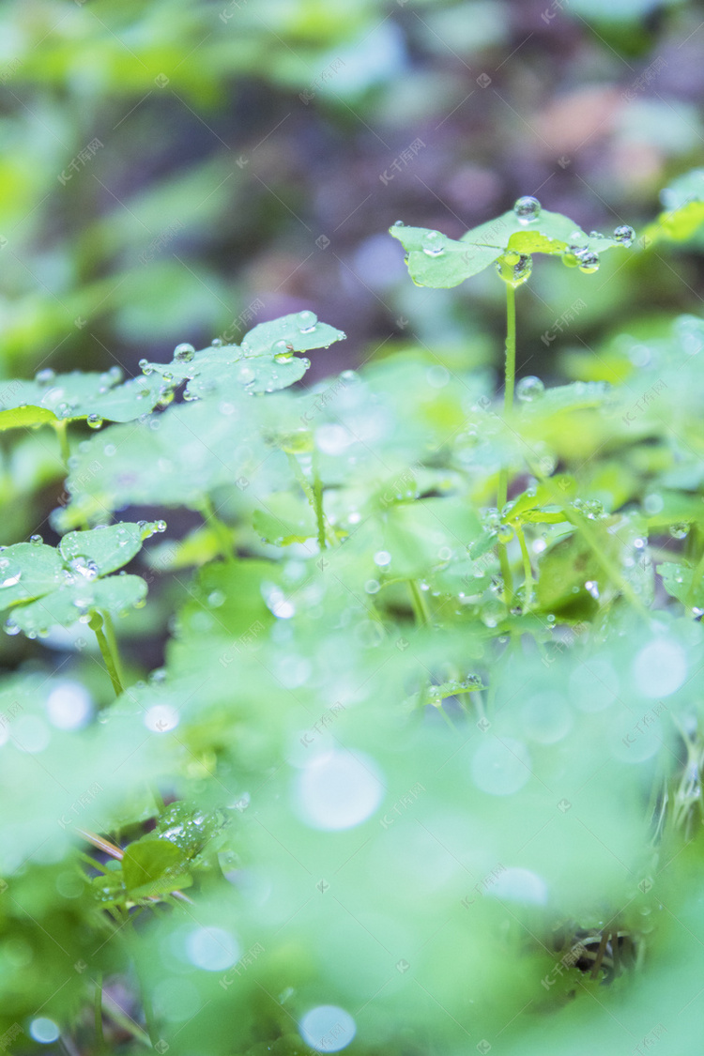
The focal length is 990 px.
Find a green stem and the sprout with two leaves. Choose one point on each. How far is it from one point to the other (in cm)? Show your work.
Green stem: at (506, 412), depth ≈ 12.9 cm
Sprout with two leaves: at (513, 271), depth ≈ 13.1 cm
Difference across the image ≈ 1.9 cm
Depth difference = 13.1 − 12.9 = 0.2 cm
Distance = √(difference across the image² + depth difference²) = √(1.9² + 0.2²) = 1.9 cm
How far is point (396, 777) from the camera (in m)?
0.098
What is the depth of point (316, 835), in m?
0.095
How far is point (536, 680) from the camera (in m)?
0.103
